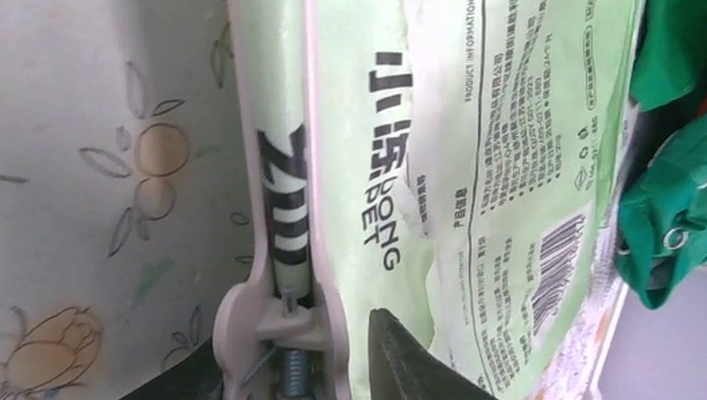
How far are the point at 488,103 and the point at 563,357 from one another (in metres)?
0.357

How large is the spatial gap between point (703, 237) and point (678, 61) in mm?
191

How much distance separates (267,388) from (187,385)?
0.117 ft

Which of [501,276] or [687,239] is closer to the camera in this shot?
[501,276]

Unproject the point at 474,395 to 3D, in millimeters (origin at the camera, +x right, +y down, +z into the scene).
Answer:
(19, 31, 89)

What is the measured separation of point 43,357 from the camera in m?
0.104

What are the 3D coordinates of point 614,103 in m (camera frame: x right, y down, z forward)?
(0.101, -0.037, 0.233)

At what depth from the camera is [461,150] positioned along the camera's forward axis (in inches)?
7.14

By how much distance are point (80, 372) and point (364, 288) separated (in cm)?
7.8

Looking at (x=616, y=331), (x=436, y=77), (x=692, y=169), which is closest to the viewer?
(x=436, y=77)

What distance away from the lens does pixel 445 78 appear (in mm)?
164

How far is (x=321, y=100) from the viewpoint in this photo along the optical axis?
13.2 cm

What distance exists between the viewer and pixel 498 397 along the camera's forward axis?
24.9 cm

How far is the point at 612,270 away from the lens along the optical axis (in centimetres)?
53.9

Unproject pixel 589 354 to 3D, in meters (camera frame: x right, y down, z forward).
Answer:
(0.230, 0.152, 0.565)

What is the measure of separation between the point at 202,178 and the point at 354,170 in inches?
1.60

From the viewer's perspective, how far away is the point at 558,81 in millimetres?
201

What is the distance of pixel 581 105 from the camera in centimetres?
21.3

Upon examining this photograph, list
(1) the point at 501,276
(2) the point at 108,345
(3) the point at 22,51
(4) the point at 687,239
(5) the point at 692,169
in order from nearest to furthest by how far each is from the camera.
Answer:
(3) the point at 22,51, (2) the point at 108,345, (1) the point at 501,276, (5) the point at 692,169, (4) the point at 687,239

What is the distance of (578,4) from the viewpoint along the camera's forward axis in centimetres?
19.3

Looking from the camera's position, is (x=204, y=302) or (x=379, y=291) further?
(x=379, y=291)

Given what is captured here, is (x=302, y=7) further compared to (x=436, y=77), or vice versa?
(x=436, y=77)

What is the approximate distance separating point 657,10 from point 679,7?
36mm
